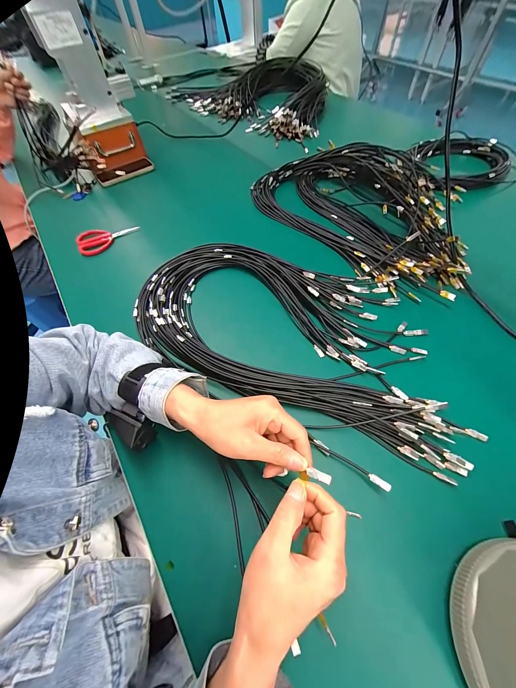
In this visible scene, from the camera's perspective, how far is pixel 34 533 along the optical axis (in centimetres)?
20.0

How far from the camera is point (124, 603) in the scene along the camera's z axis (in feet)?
0.741

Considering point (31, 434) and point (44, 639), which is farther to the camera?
point (31, 434)

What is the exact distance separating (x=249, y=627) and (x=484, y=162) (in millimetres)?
1084

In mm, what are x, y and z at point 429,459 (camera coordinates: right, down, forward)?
(214, 144, 317)

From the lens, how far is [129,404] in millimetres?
317

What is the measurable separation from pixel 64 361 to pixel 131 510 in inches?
8.85

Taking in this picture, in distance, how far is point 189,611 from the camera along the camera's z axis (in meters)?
0.258

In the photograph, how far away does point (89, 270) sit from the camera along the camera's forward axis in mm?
806

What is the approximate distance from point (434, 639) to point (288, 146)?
1151 mm

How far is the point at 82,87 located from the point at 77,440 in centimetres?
91.4

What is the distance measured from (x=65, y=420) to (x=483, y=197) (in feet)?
3.157

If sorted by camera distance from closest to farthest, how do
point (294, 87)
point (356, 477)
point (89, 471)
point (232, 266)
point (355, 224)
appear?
point (89, 471) → point (356, 477) → point (232, 266) → point (355, 224) → point (294, 87)

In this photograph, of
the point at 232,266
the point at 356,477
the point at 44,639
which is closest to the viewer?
the point at 44,639

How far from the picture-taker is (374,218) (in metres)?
0.602

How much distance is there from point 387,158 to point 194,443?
78.6 cm

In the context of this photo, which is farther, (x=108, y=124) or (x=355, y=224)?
(x=108, y=124)

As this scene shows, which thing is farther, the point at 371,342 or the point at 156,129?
the point at 156,129

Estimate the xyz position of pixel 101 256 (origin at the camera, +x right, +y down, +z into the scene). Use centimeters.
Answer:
(-47.8, -26.7, 77.8)

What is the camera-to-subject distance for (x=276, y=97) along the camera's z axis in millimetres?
1097

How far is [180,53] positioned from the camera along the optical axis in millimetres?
1656

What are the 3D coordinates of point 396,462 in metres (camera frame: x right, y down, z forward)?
(0.176, 0.150, 0.322)

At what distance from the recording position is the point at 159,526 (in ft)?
1.000
